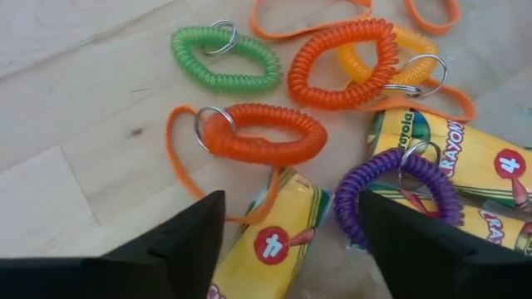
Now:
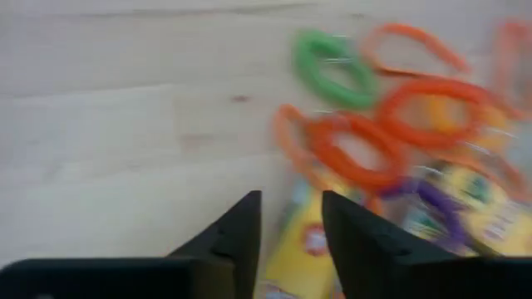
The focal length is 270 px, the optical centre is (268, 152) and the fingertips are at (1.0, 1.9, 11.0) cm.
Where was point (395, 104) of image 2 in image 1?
[301, 70]
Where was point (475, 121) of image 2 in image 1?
[391, 57]
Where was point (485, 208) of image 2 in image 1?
[428, 146]
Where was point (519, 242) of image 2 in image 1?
[473, 167]
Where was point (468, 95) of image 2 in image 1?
[375, 31]
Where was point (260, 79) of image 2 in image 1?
[151, 101]
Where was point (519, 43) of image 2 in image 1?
out of view
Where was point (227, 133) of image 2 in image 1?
[134, 173]
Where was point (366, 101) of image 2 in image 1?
[269, 80]
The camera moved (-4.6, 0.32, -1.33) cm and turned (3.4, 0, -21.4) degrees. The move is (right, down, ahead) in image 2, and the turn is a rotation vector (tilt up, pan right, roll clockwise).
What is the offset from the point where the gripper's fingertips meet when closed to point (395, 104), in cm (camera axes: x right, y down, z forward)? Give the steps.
Same point in image 1: (301, 70)
Lens distortion: small
With the camera's turn undone = (301, 70) rotated by (-3.4, 0, 21.4) degrees = (325, 104)
Shift in x = 325 − 395 = -70 px
Pixels from centre = 325 − 268 = 57 px
Depth = (focal length × move right − pixels from centre × move ahead) ÷ shift = (270 × (-4.6) − 57 × (-1.33)) ÷ (-70) = (-1242 − (-75.81)) ÷ (-70) = -1166.19 ÷ (-70) = 16.7 cm
Right of the camera = (x − centre x) × depth ÷ focal length = (395 − 268) × 16.7 ÷ 270 = 7.9 cm
Down from the camera = (y − centre y) × depth ÷ focal length = (104 − 152) × 16.7 ÷ 270 = -3.0 cm
From the fingertips = (right, down, depth) − fingertips = (7.9, -3.0, 16.7) − (1.0, 1.9, 11.0) = (6.9, -4.9, 5.7) cm
Is that point where the fingertips would close? no
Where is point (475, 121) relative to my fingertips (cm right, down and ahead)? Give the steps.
Same point in image 1: (391, 57)
Lens distortion: small
With the camera's turn undone = (391, 57) rotated by (-3.4, 0, 21.4) degrees = (412, 125)
Shift in x = 412 − 475 = -63 px
Pixels from centre = 412 − 268 = 144 px
Depth = (focal length × move right − pixels from centre × move ahead) ÷ shift = (270 × (-4.6) − 144 × (-1.33)) ÷ (-63) = (-1242 − (-191.52)) ÷ (-63) = -1050.48 ÷ (-63) = 16.7 cm
Right of the camera ≈ 13.0 cm
Down from the camera ≈ -1.9 cm
From the fingertips = (right, down, depth) − fingertips = (13.0, -1.9, 16.7) − (1.0, 1.9, 11.0) = (12.0, -3.8, 5.7) cm
Is that point where the fingertips would close? no
